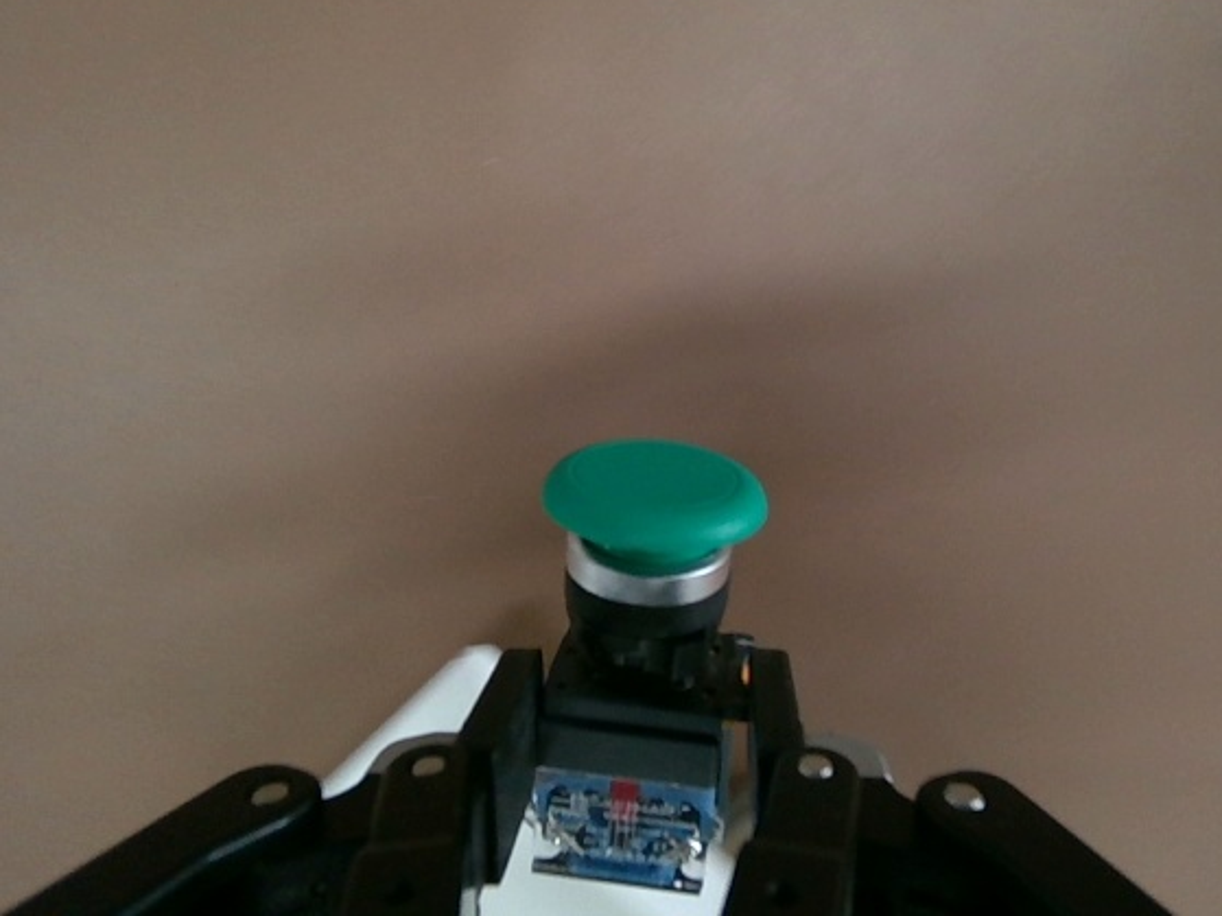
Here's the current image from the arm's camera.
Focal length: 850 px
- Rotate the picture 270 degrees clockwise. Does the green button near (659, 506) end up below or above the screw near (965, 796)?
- Below
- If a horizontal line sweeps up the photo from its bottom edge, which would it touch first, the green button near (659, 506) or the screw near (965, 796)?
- The screw
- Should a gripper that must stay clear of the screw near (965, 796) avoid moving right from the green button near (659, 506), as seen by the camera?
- Yes
